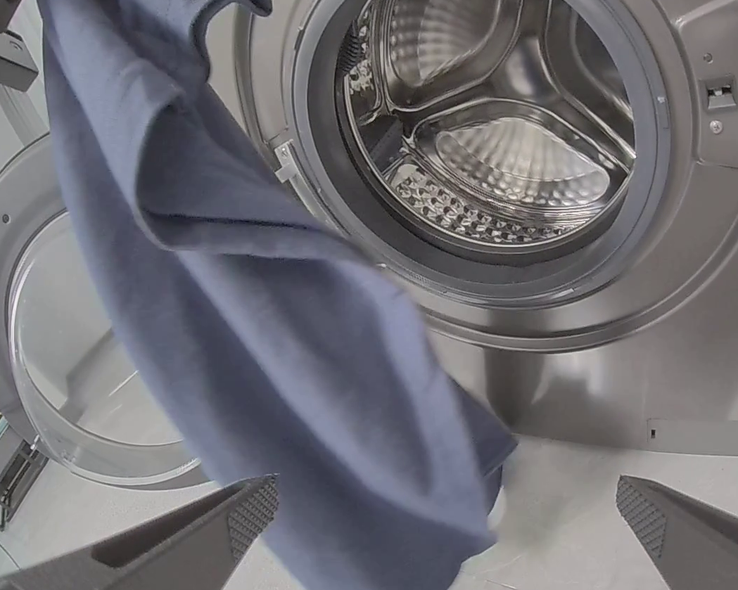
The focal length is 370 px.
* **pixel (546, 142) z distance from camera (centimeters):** 47.8
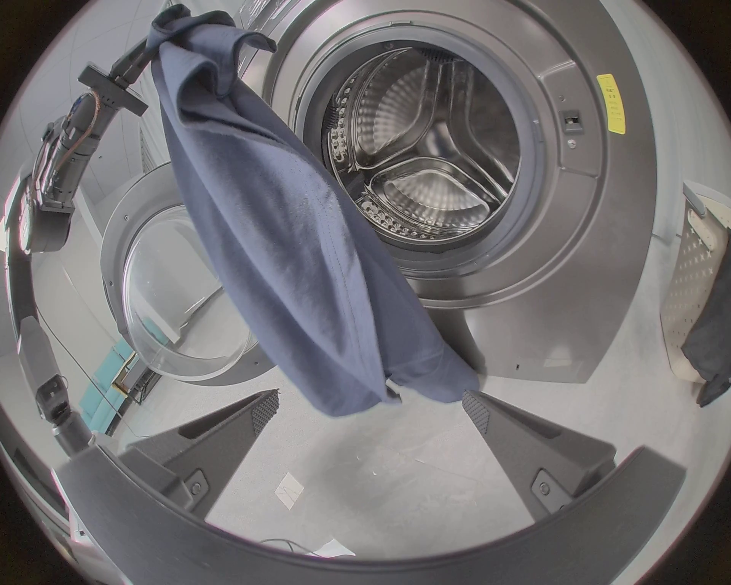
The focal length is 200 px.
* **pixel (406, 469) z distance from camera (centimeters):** 32.2
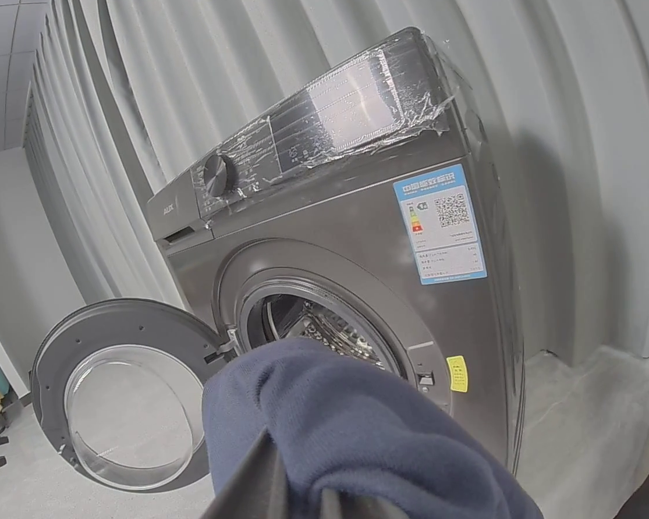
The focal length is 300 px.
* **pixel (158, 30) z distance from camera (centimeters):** 100.7
